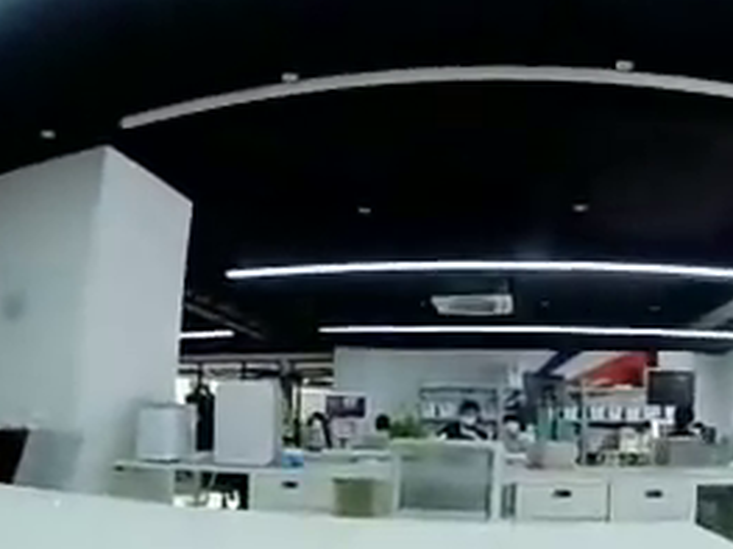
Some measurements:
In camera coordinates, the point at [157, 6] has a depth of 244 centimetres.
Taking depth into account, the point at [425, 391] and the point at [706, 466] are 277 centimetres apart.
Between the point at [425, 391] and the point at [706, 466], the one lying at greater depth is the point at [425, 391].
A straight line from the point at [121, 436] to the point at [305, 305] would be 264 centimetres long.
The camera sees the point at [522, 452] at a depth of 318 centimetres.
The distance between the lens and the point at [121, 436] is 318 centimetres.
